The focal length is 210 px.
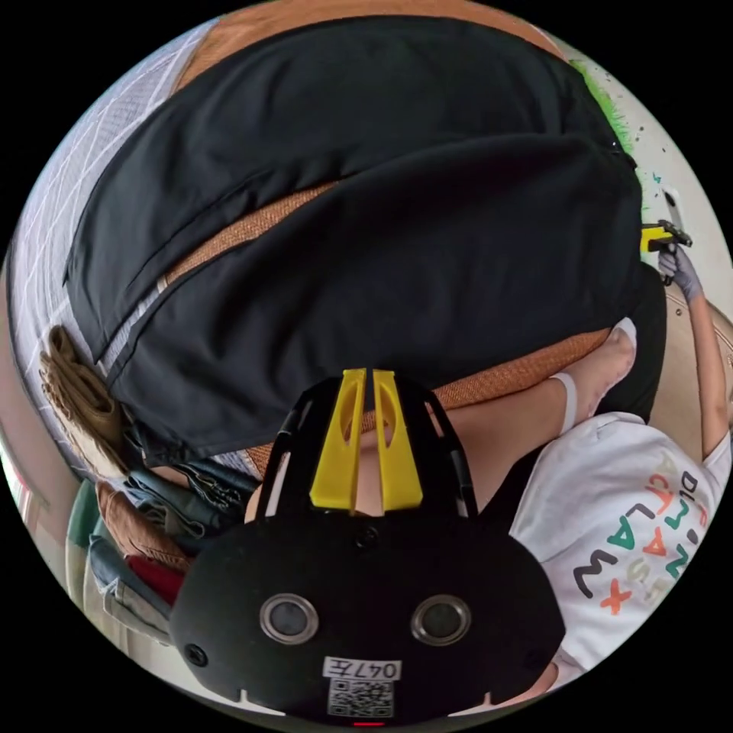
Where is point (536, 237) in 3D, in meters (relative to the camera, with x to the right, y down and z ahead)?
(0.250, -0.200, 0.222)

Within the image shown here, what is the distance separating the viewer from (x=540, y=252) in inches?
9.18

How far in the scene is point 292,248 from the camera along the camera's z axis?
22.3 centimetres

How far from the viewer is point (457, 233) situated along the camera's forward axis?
22.8cm

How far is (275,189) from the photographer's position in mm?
185

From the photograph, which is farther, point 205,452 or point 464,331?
point 205,452

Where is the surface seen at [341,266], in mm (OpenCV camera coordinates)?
(-32, -129, 243)

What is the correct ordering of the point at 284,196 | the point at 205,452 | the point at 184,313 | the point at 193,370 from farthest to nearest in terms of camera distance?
the point at 205,452, the point at 193,370, the point at 184,313, the point at 284,196

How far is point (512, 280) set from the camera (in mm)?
259

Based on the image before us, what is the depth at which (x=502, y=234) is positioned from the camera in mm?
226

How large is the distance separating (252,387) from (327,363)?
0.438 ft

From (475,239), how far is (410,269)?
10.1 cm

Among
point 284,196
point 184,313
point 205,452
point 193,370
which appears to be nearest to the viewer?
point 284,196

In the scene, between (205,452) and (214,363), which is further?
(205,452)

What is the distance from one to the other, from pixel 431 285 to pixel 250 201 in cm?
25.6

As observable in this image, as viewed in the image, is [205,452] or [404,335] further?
[205,452]

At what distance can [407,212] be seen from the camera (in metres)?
0.21

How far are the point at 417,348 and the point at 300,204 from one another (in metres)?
0.25

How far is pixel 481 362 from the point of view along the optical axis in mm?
322

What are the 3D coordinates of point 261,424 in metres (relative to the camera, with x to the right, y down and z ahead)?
(-0.190, 0.092, 0.351)

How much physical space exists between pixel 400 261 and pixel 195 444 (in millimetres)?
505

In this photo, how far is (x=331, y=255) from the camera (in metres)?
0.23

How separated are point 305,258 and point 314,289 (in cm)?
4.0
